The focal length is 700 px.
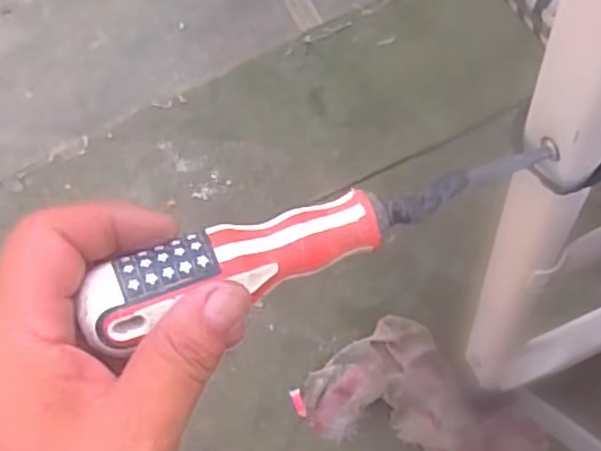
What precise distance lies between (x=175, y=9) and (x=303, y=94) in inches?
7.40

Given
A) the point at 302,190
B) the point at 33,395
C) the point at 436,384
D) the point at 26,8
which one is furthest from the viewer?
the point at 26,8

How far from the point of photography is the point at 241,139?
0.790 metres

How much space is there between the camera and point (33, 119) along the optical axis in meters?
0.815

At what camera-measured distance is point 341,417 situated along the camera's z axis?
0.699m

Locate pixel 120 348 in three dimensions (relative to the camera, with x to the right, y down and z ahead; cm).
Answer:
(-6.1, 4.2, 24.1)

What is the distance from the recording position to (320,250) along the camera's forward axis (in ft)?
0.847

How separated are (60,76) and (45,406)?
69.3 centimetres

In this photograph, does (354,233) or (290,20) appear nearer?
(354,233)

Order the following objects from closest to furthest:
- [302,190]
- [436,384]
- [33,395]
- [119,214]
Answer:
[33,395] → [119,214] → [436,384] → [302,190]

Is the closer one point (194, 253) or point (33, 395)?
point (33, 395)

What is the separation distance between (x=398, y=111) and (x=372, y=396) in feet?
1.043

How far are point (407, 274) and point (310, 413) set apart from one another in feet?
0.608

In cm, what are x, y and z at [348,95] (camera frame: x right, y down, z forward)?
(5.6, -14.9, 80.6)

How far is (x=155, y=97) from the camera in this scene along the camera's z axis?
81.9 centimetres

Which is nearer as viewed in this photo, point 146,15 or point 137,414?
point 137,414

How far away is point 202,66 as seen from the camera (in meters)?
0.826

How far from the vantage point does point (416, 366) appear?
2.182 feet

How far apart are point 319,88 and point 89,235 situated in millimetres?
602

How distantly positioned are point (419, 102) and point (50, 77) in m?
0.426

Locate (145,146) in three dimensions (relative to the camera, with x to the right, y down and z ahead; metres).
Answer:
(-0.174, -0.089, 0.805)

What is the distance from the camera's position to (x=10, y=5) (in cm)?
86.0

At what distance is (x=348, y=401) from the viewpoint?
2.293 feet
